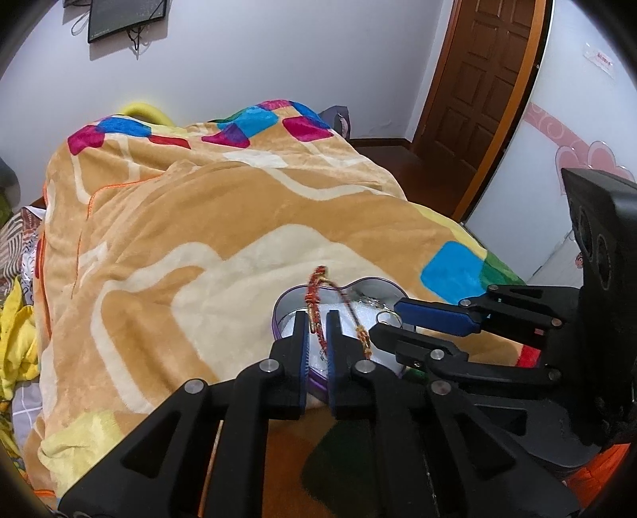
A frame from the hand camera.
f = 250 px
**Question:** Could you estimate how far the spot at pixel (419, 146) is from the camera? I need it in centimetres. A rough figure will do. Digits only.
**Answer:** 187

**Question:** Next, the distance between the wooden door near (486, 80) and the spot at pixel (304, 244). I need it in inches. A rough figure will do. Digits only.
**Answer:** 74

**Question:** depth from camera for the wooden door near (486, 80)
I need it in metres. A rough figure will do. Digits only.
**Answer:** 1.06

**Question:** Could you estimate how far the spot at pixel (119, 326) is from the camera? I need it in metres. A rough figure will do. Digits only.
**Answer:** 0.14

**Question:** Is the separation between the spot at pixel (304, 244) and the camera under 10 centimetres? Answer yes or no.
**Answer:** no

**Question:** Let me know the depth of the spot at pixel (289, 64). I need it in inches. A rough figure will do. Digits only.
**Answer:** 42

